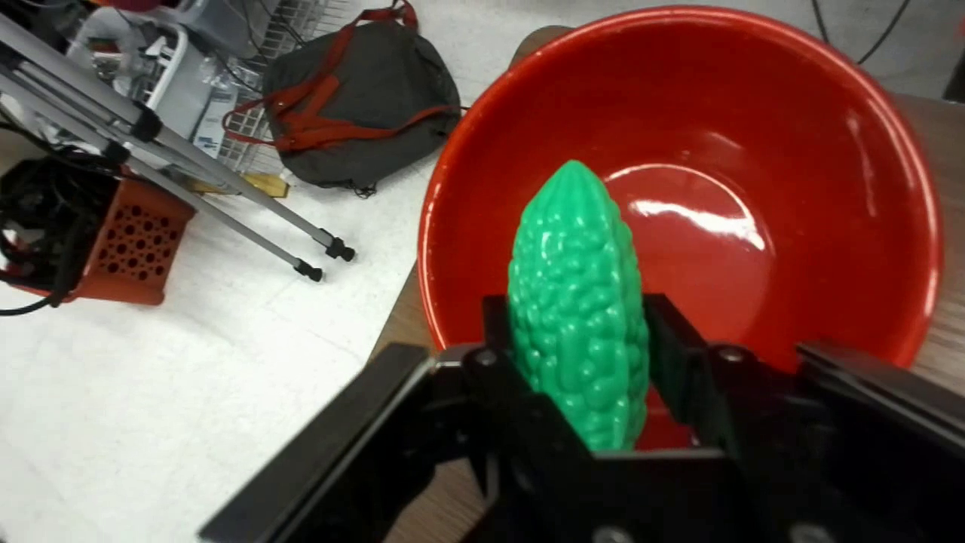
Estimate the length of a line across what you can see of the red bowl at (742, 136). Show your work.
Real span ~ 16.0 cm
Edge pixels: (437, 167), (935, 201)
Apparent span = sqrt((935 - 437)**2 + (201 - 167)**2) = 499 px
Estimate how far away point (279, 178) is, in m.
1.189
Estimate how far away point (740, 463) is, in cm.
8.9
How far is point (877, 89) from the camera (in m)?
0.165
